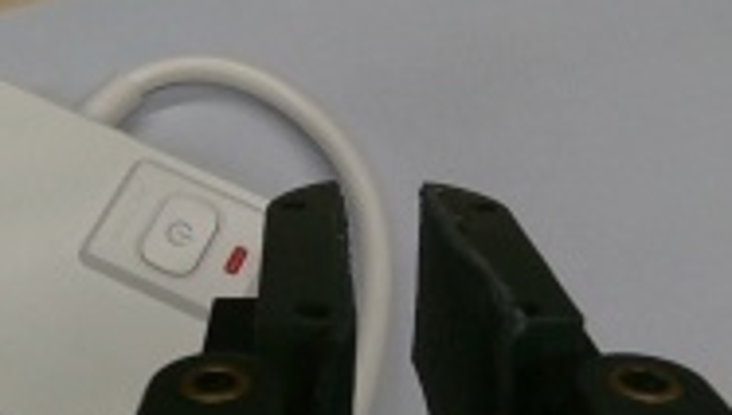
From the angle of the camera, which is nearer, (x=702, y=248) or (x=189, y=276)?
(x=189, y=276)

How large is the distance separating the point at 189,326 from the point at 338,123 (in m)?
0.07

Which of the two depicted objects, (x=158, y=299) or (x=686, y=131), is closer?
(x=158, y=299)

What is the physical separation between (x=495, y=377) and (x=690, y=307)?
0.16m

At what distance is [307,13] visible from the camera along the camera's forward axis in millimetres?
253

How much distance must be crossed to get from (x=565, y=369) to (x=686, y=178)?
0.18m

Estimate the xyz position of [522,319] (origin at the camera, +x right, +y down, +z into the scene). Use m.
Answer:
(0.015, 0.011, 0.083)

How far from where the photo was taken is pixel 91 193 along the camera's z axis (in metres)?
0.19

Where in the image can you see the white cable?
[275, 92]

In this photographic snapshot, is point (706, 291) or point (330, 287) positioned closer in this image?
point (330, 287)

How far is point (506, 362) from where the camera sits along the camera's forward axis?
83 millimetres

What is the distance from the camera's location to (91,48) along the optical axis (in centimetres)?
23.7

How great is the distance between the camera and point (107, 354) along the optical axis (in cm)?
17.3

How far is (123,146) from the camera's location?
19.6 cm

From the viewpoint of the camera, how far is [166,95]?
0.762 ft

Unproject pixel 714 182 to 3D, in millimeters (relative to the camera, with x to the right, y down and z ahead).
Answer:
(98, -7, 247)

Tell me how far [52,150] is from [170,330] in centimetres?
5.2

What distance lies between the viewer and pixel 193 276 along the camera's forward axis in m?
0.18
